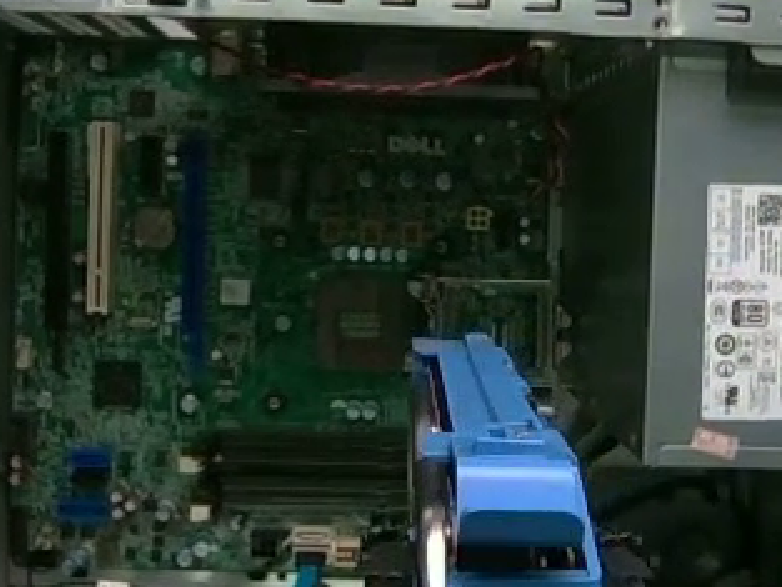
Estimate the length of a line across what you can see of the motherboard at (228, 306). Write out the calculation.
Physical size ≈ 24.4 cm
Endpoints: (18, 304), (555, 311)
Apparent size = √((555 − 18)² + (311 − 304)²) = 537 px
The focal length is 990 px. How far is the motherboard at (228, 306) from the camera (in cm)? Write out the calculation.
Depth = focal length × physical size ÷ apparent size = 990 × 24.4 ÷ 537 = 45.0 cm
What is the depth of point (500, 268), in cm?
46.1
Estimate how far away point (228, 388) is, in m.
0.457
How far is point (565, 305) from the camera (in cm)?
45.1
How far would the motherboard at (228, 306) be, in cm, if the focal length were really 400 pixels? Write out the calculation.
Depth = focal length × physical size ÷ apparent size = 400 × 24.4 ÷ 537 = 18.2 cm
